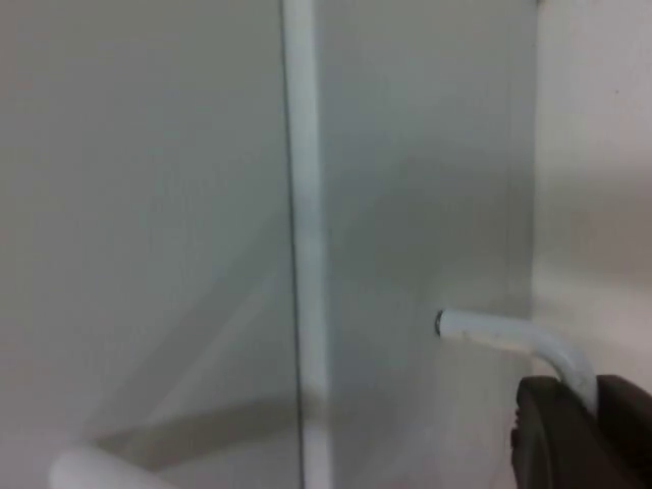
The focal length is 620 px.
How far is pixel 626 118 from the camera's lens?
13.6 cm

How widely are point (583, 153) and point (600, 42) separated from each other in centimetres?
2.4

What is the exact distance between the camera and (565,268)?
14.9 centimetres

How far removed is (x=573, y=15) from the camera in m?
0.140

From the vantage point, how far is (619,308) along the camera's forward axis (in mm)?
143

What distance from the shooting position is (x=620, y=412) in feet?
0.351

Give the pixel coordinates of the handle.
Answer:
(508, 333)

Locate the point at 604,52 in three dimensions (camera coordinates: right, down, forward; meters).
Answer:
(0.060, -0.044, 0.137)

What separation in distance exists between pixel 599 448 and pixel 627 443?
18 mm

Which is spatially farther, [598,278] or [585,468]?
[598,278]

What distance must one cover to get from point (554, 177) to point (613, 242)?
0.020m

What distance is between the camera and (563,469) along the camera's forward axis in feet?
0.282

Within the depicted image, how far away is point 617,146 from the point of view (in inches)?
5.44

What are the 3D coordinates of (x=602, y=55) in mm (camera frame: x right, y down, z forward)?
(59, -44, 137)

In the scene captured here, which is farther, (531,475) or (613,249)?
(613,249)

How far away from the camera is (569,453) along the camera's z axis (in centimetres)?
9.0

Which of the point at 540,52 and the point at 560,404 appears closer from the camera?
the point at 560,404
